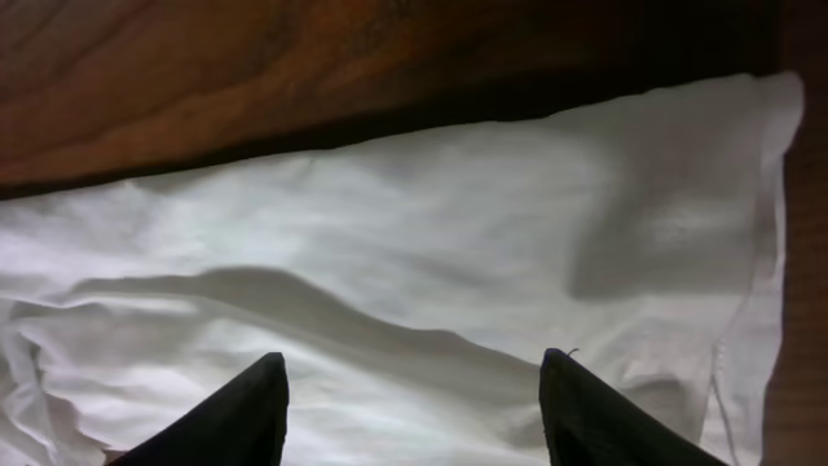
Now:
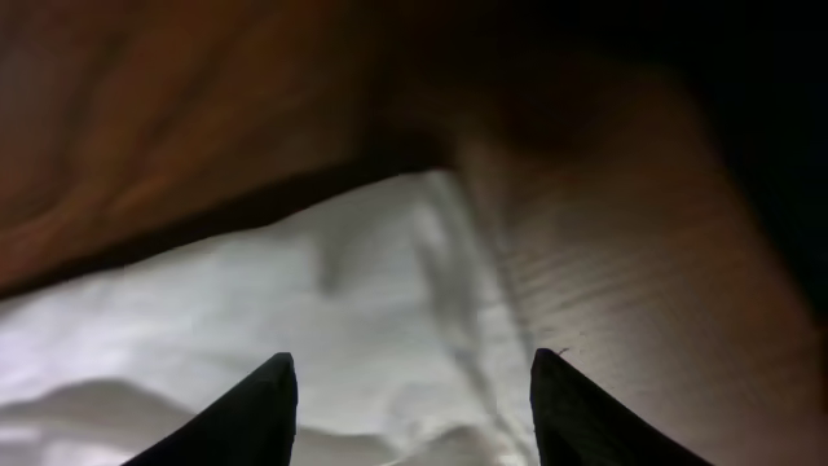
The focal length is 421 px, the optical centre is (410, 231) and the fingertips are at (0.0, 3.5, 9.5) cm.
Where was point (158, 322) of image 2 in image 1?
[354, 214]
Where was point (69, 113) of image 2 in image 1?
out of view
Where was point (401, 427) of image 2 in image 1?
[614, 365]
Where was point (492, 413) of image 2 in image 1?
[712, 371]
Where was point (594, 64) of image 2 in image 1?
out of view
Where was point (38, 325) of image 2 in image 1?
[216, 199]
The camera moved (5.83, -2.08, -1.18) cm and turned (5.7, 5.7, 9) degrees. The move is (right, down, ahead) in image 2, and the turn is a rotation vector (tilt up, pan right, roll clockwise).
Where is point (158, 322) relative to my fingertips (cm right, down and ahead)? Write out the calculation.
In image 1: (354, 214)
Lens distortion: small
Corrected for the turn = (354, 214) rotated by (-5.7, -5.7, -9) degrees = (312, 268)
Disparity in x = 312 - 158 = 154 px
Pixels from centre = 312 - 410 = -98 px
Depth = (focal length * move right - pixels from centre * move ahead) / disparity = (421 * 5.83 - (-98) * (-1.18)) / 154 = (2454.43 - 115.64) / 154 = 2338.79 / 154 = 15.2 cm
Right of the camera = (x - centre x) * depth / focal length = (158 - 410) * 15.2 / 421 = -9.1 cm
Down from the camera = (y - centre y) * depth / focal length = (322 - 231) * 15.2 / 421 = 3.3 cm
Offset = (right, down, depth) - fingertips = (-9.1, 3.3, 15.2) - (0.0, 3.5, 9.5) = (-9.1, -0.2, 5.7) cm
Would the fingertips close on that exact spot? no
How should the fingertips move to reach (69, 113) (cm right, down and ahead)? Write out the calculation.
In image 1: out of view, so can't triangulate
Estimated depth ~ 13.1 cm
Right of the camera ~ -10.8 cm
Down from the camera ~ -3.7 cm
Offset = (right, down, depth) - fingertips = (-10.8, -3.7, 13.1) - (0.0, 3.5, 9.5) = (-10.8, -7.2, 3.6) cm
Would the fingertips close on that exact spot? no
